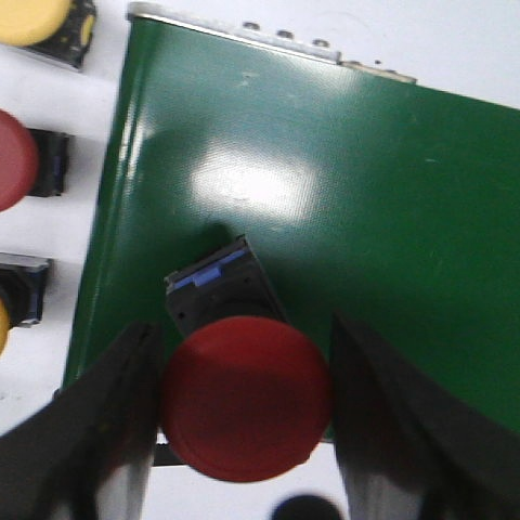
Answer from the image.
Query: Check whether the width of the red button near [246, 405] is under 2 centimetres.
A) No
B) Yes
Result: A
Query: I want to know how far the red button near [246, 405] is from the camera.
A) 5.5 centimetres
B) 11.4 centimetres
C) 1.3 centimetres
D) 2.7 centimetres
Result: B
